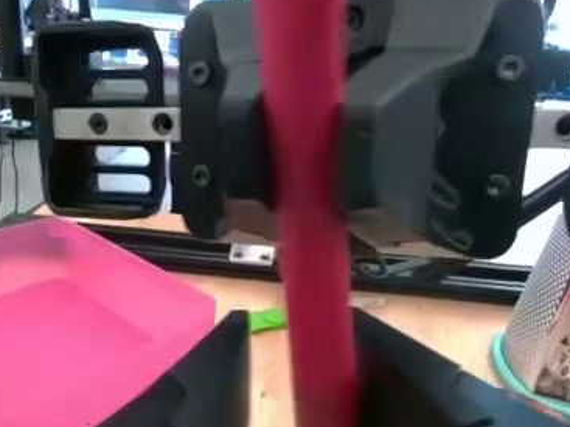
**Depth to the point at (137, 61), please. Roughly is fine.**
6in.

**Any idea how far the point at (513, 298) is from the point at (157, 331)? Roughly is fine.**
15in.

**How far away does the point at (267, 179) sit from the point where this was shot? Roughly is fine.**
3in.

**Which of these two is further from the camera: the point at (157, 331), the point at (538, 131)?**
The point at (157, 331).

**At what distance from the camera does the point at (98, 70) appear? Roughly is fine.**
6in.

